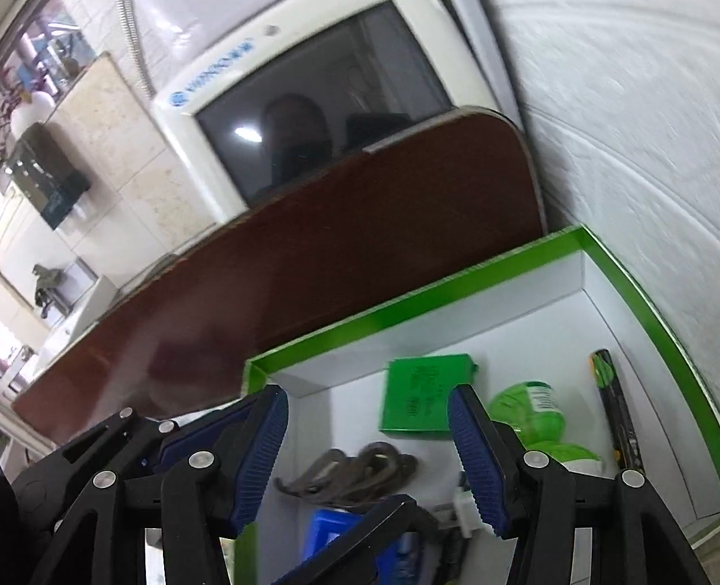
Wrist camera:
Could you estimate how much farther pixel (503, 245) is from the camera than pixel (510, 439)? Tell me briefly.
My estimate is 0.141 m.
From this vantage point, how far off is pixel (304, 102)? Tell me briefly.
The camera is 0.201 m from pixel (304, 102).
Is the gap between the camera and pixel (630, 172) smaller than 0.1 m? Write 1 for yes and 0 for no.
0
